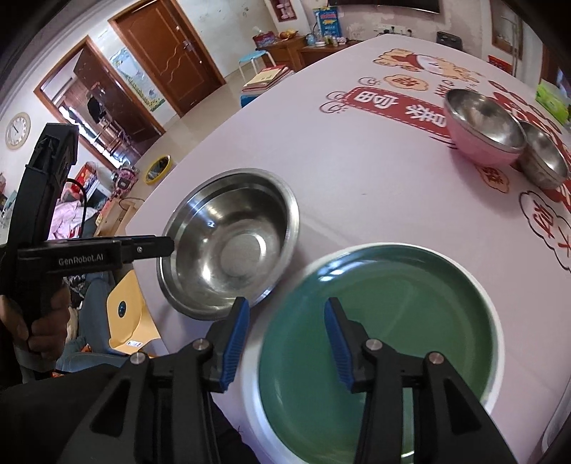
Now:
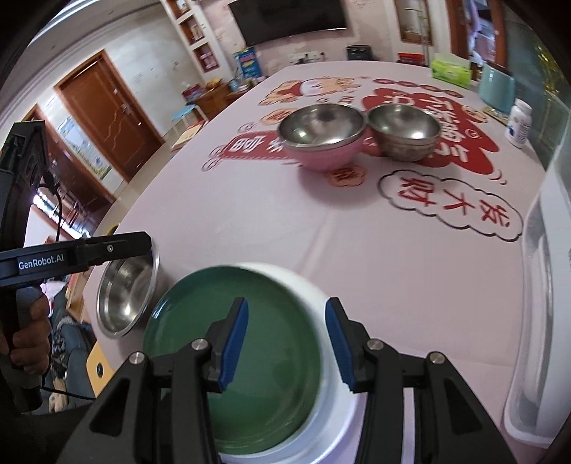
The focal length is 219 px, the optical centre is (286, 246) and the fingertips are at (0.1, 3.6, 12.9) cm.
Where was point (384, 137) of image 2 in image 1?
[533, 157]
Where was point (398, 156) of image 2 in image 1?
[534, 178]
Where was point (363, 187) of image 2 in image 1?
[509, 197]
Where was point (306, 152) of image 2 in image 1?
[483, 143]
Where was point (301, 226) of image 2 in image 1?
[464, 218]
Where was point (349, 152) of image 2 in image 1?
[511, 160]
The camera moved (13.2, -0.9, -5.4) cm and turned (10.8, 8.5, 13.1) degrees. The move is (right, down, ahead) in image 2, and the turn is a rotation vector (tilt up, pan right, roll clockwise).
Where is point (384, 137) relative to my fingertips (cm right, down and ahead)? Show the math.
In image 1: (533, 157)
Lens distortion: too large to triangulate
Depth ~ 22.9 cm
Right of the camera ~ 12.2 cm
Down from the camera ~ -13.5 cm
Offset = (right, down, depth) - fingertips = (12.2, -13.5, 22.9) - (0.1, 3.6, 12.9) = (12.1, -17.1, 10.0) cm
Between the fingers? no
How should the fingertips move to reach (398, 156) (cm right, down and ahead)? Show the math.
In image 1: (534, 178)
Lens distortion: too large to triangulate
Depth ~ 24.8 cm
Right of the camera ~ 15.0 cm
Down from the camera ~ -12.0 cm
Offset = (right, down, depth) - fingertips = (15.0, -12.0, 24.8) - (0.1, 3.6, 12.9) = (14.9, -15.6, 11.9) cm
Between the fingers? no
